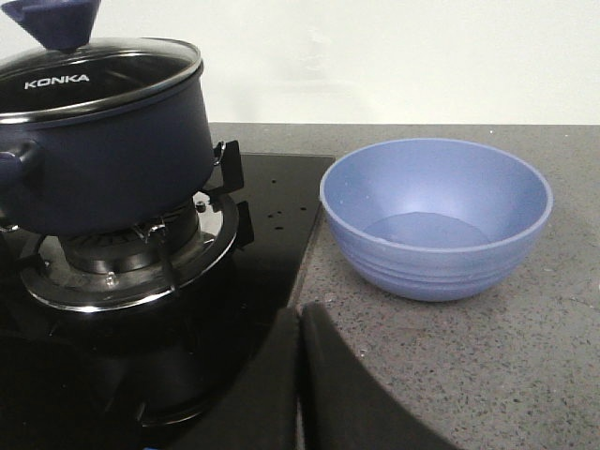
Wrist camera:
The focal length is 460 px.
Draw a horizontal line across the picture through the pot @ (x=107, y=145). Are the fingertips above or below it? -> Below
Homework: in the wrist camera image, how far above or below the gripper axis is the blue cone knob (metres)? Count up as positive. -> +0.081
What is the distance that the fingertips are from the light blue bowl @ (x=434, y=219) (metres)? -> 0.286
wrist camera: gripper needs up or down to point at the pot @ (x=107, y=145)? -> up
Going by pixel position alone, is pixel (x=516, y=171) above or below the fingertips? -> Above
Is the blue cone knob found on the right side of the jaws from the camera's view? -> No
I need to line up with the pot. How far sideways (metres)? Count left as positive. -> +0.113
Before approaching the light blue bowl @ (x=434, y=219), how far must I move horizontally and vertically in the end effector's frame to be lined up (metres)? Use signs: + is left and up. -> (-0.111, -0.066)
